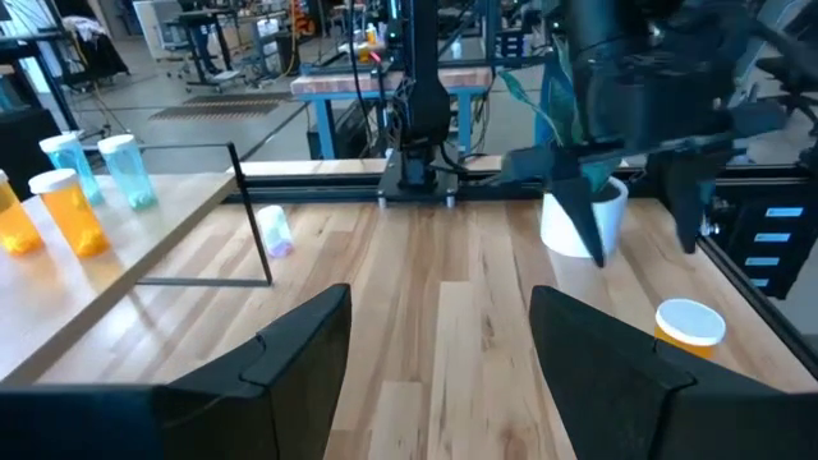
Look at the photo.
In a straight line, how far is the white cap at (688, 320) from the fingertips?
~30.0 centimeters
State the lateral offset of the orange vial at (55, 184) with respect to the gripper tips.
Left: 26.2 centimeters
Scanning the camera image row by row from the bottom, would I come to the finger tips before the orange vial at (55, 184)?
Yes
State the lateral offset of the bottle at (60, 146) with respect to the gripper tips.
Left: 33.0 centimeters
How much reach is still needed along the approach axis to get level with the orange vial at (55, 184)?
~18.6 centimeters
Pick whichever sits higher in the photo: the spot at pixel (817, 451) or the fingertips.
The fingertips
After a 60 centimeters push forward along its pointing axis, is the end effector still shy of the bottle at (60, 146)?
No
